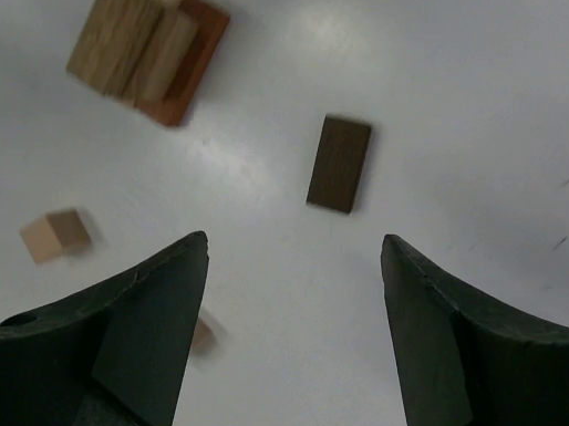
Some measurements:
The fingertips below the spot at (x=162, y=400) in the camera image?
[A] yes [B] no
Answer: B
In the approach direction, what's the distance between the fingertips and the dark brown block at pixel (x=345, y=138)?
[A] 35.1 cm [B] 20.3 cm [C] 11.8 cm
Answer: C
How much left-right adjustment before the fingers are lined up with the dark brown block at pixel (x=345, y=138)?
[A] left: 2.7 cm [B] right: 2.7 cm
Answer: B
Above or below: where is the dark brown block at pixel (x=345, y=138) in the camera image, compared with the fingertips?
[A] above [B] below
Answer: A
